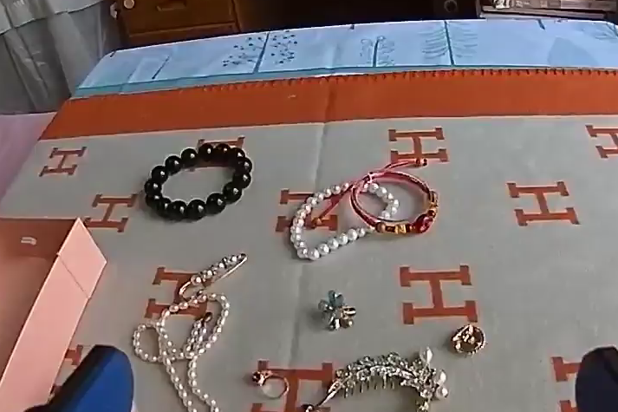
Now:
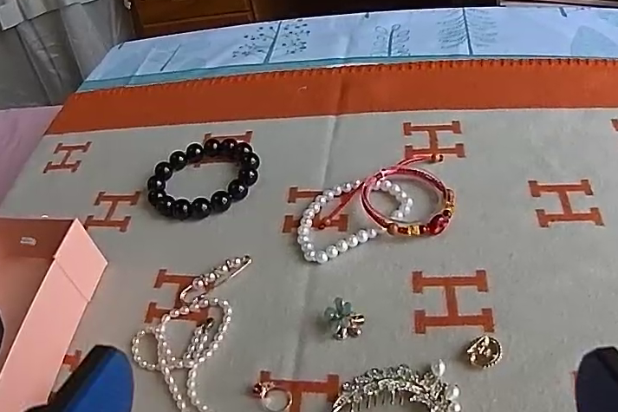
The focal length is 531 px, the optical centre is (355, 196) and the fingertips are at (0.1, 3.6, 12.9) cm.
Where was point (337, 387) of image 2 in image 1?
[331, 374]
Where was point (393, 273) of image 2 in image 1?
[381, 268]
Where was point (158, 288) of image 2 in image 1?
[157, 285]
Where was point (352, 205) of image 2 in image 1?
[341, 206]
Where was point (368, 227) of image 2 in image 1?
[357, 226]
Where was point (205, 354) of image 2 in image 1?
[205, 346]
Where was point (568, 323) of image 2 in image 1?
[547, 311]
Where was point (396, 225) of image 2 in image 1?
[384, 224]
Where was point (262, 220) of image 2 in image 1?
[255, 220]
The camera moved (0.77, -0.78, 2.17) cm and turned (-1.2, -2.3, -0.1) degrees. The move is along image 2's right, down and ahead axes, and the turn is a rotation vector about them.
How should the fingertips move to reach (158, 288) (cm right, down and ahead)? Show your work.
Match in image 1: (157, 285)
Lens distortion: large, but it mostly cancels out here
Corrected for the turn = (157, 285) rotated by (1.2, 2.3, 0.1) degrees = (181, 272)
Parallax in x = 181 − 158 = 23 px
Pixels from centre = 181 − 355 = -174 px
Depth = (focal length × move right − pixels from centre × move ahead) ÷ parallax = (531 × 0.77 − (-174) × 2.17) ÷ 23 = (408.87 − (-377.58)) ÷ 23 = 786.45 ÷ 23 = 34.2 cm
Right of the camera ≈ -13.5 cm
Down from the camera ≈ 6.3 cm
Offset = (right, down, depth) − fingertips = (-13.5, 6.3, 34.2) − (0.1, 3.6, 12.9) = (-13.6, 2.7, 21.3) cm
Is that point where the fingertips would close? no
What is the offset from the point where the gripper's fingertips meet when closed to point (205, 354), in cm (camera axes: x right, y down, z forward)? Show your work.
Match in image 1: (205, 346)
Lens distortion: large, but it mostly cancels out here
Corrected for the turn = (205, 346) rotated by (1.2, 2.3, 0.1) degrees = (228, 332)
Parallax in x = 228 − 205 = 23 px
Pixels from centre = 228 − 355 = -127 px
Depth = (focal length × move right − pixels from centre × move ahead) ÷ parallax = (531 × 0.77 − (-127) × 2.17) ÷ 23 = (408.87 − (-275.59)) ÷ 23 = 684.46 ÷ 23 = 29.8 cm
Right of the camera ≈ -8.9 cm
Down from the camera ≈ 9.4 cm
Offset = (right, down, depth) − fingertips = (-8.9, 9.4, 29.8) − (0.1, 3.6, 12.9) = (-9.0, 5.8, 16.9) cm
Is that point where the fingertips would close? no
